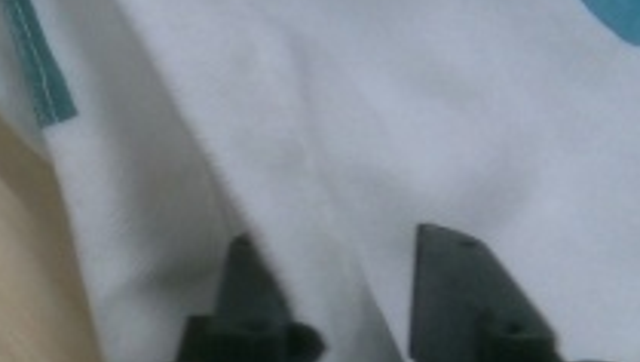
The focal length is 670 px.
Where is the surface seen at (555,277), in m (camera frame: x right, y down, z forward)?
(0.051, 0.021, 0.144)

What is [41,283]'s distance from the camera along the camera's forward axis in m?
0.10

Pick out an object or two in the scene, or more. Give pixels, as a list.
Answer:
- white fabric (408, 50)

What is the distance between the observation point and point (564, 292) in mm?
143

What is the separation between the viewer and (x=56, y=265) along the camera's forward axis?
99 millimetres

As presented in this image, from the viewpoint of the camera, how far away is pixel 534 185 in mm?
153

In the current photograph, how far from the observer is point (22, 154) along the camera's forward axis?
0.11 metres

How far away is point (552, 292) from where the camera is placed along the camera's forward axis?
5.61 inches

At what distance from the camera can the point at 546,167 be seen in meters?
0.16

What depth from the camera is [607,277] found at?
0.15 metres
